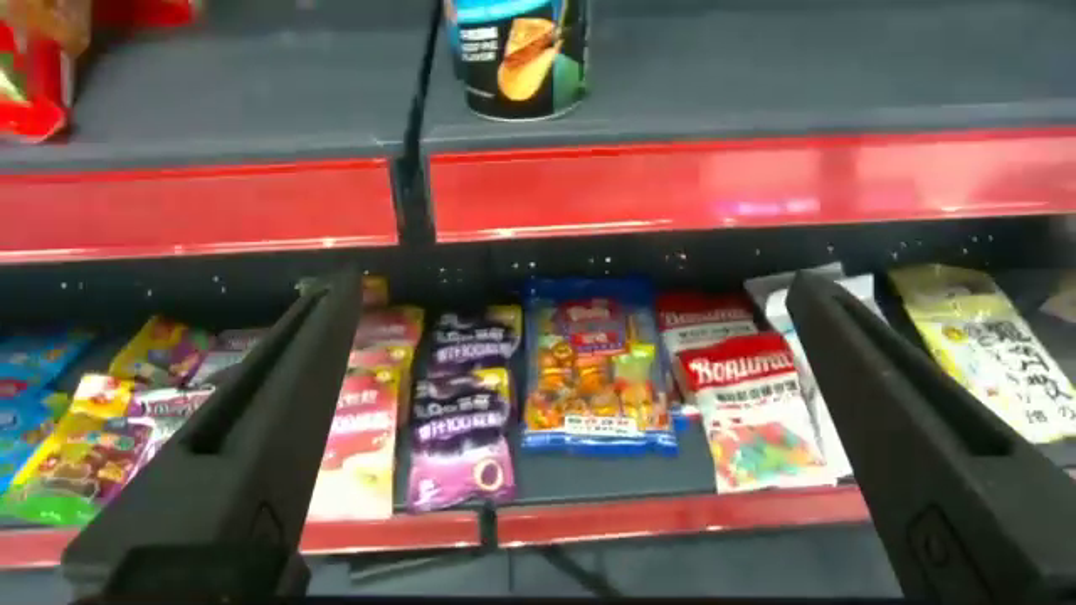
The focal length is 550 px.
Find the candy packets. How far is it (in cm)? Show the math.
Position in the image: (587, 370)
Opposite edges: (525, 366), (668, 366)
Apparent size = 668 - 525 = 143 px
Physical size ≈ 16.1 cm
Distance = focal length * physical size / apparent size = 550 * 16.1 / 143 = 61.9 cm
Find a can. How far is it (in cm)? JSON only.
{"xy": [516, 61], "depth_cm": 23.8}
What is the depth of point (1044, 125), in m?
0.249
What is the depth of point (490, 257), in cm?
68.2
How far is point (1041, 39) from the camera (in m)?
0.311
